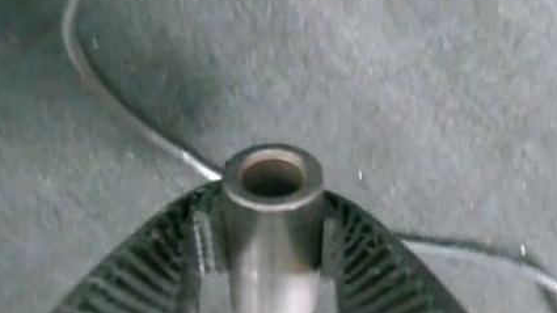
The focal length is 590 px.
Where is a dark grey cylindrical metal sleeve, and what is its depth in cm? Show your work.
Position in the image: (271, 182)
Opposite edges: (226, 239), (321, 239)
Apparent size = 321 - 226 = 95 px
Physical size ~ 1.9 cm
Depth = focal length * physical size / apparent size = 590 * 1.9 / 95 = 11.8 cm
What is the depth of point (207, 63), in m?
0.146
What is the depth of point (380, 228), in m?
0.115
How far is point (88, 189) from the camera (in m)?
0.167
